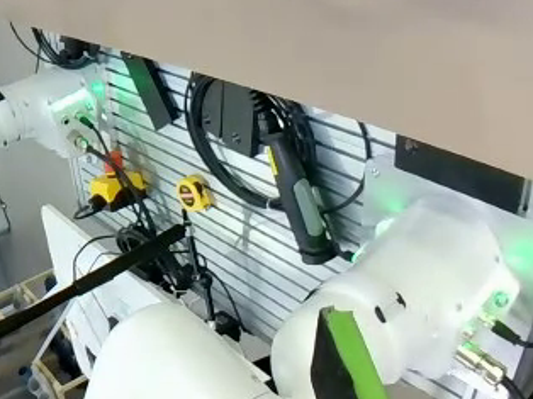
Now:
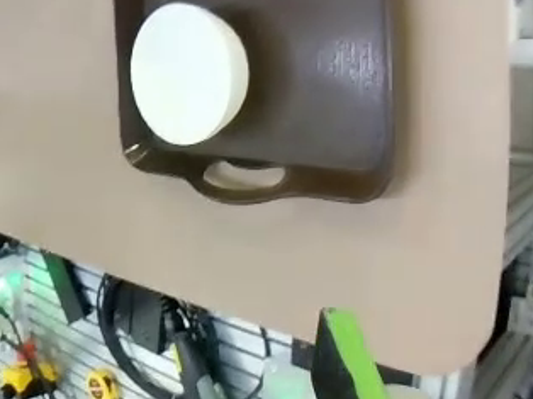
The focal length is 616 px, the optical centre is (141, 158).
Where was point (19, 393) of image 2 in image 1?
[109, 203]
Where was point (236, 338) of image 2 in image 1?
[335, 139]
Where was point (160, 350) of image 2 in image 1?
[253, 153]
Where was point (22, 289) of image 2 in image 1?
[106, 97]
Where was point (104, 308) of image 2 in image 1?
[192, 111]
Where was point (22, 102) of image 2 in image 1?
out of view
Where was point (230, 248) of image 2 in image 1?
[333, 38]
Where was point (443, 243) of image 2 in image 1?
out of view
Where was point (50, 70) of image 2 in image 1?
out of view
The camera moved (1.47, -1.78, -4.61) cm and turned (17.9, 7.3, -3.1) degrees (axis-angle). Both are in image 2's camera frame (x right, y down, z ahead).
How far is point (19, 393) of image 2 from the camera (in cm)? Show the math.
Same point in image 1: (109, 203)
Lens distortion: too large to triangulate
Estimated depth ≈ 107.0 cm
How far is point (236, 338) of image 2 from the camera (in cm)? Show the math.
Same point in image 1: (335, 139)
Lens distortion: too large to triangulate
Estimated depth ≈ 75.2 cm
